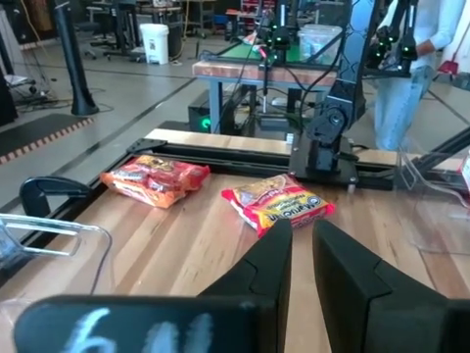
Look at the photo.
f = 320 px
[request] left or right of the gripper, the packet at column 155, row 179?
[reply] Left.
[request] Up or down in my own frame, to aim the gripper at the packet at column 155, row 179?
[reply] Down.
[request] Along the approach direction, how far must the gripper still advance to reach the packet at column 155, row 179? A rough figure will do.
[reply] Approximately 373 mm.
